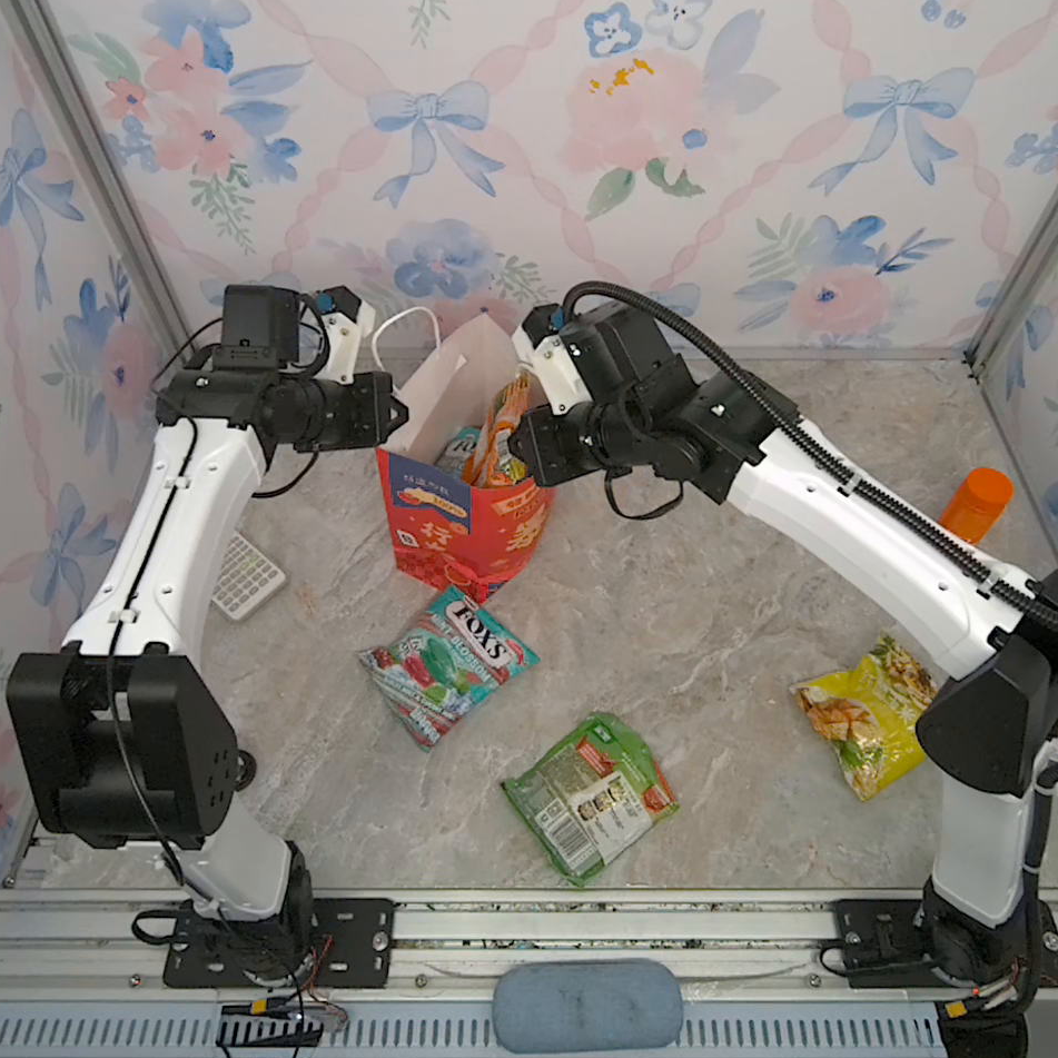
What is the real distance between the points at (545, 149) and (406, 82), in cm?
18.2
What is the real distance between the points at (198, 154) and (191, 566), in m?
0.706
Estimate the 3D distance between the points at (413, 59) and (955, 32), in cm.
59.8
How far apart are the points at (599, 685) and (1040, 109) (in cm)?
84.6
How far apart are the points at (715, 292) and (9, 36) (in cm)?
89.5
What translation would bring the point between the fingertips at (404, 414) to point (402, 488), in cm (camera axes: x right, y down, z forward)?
0.0, 7.5, -1.2
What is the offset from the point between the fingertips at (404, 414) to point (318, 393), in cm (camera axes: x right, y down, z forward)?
-5.2, -1.4, -13.2
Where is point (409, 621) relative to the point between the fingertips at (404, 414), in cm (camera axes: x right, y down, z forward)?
-1.3, 23.5, 11.9
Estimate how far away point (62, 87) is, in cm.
91.3
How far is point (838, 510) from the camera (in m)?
0.513
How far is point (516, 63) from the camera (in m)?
0.943
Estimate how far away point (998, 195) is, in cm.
106.6
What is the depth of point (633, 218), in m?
1.094
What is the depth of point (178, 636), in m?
0.458
